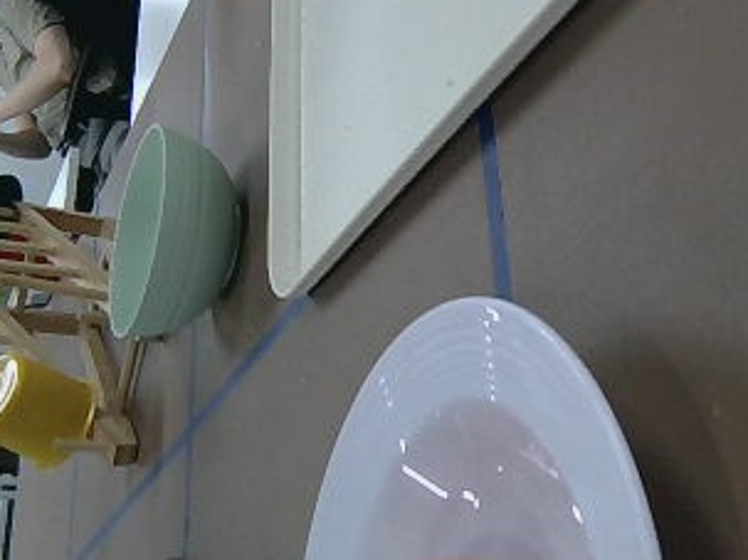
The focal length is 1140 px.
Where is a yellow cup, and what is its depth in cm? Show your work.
Position in the image: (25, 405)
Endpoints: (10, 448), (50, 369)
Size in the image = sqrt((50 - 10)**2 + (448 - 369)**2) = 89 px
True size ~ 6.5 cm
Depth = focal length * true size / size in the image = 1140 * 6.5 / 89 = 83.3 cm
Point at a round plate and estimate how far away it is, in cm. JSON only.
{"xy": [482, 447], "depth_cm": 34.5}
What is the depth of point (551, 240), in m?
0.369
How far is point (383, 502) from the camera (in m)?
0.385
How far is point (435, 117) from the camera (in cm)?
45.8
